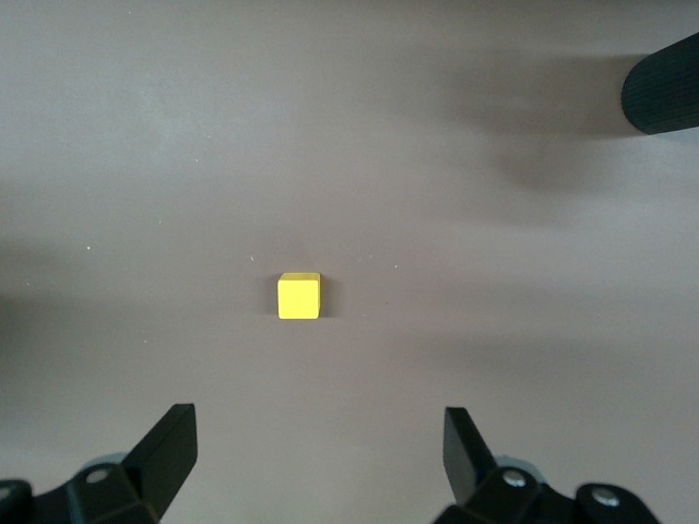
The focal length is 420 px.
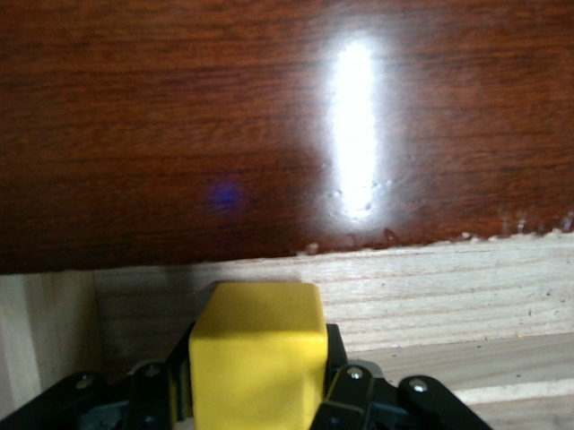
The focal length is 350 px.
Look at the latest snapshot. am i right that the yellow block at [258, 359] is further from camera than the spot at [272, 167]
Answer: Yes
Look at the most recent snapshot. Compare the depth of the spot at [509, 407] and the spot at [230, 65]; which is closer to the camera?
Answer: The spot at [230, 65]
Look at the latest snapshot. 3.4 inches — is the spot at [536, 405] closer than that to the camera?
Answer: No
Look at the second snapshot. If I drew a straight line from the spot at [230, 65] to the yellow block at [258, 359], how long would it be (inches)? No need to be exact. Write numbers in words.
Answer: Four inches
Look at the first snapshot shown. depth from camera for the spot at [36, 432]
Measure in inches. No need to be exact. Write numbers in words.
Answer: Twenty-four inches
